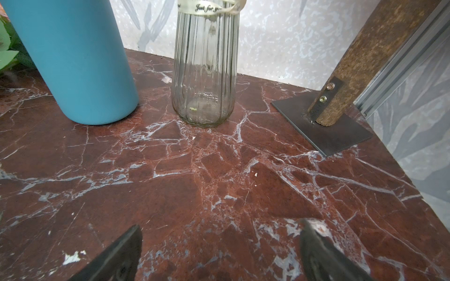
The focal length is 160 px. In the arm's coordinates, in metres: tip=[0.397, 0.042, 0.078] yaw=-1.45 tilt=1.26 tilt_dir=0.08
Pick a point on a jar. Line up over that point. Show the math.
Jar: at (205, 26)
Spot straight below the gripper: (210, 259)
Error right in the image ≈ -0.024 m
Error up in the image ≈ 0.164 m
Image right, in the arm's axes = (cos(yaw), sin(yaw)) = (cos(-1.45), sin(-1.45)) = (0.121, -0.993)
Image up, in the arm's axes = (-sin(yaw), cos(yaw)) = (0.993, 0.121)
Move = error right × image right + error up × image up = -0.024 × (0.121, -0.993) + 0.164 × (0.993, 0.121) = (0.160, 0.044) m
Goal = tip + move = (0.397, 0.042) + (0.160, 0.044) = (0.557, 0.086) m
Length of the move = √(0.160² + 0.044²) = 0.166 m
Lined up before moving (within 0.02 m)? 0.166 ≥ 0.02, so no
